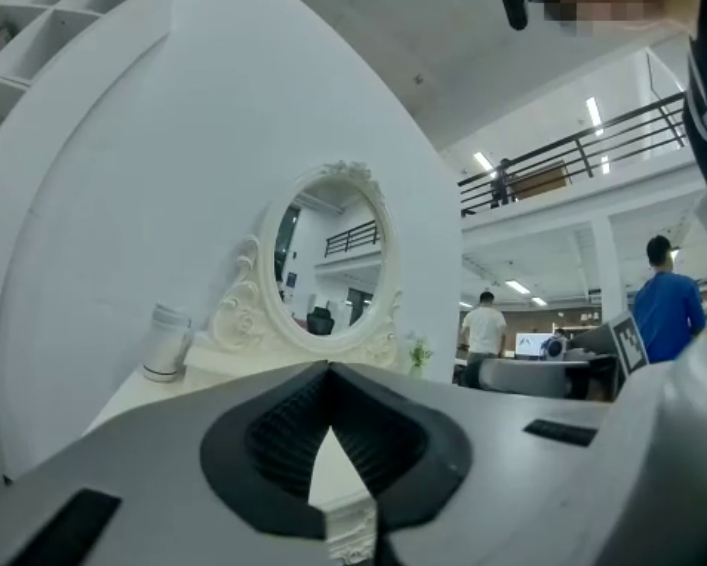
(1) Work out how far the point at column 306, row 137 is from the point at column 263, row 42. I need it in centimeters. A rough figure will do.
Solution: 62 cm
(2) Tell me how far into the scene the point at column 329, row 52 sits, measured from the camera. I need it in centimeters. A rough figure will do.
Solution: 87 cm
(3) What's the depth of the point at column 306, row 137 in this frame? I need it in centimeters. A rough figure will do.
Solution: 77 cm
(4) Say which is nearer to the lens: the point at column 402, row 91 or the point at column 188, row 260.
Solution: the point at column 188, row 260
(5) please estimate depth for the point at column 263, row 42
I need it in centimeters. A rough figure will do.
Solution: 64 cm
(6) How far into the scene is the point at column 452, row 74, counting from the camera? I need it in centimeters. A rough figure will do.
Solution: 322 cm
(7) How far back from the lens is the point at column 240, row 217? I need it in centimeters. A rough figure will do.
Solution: 62 cm
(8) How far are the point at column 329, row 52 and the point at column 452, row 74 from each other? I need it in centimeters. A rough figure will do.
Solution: 435 cm
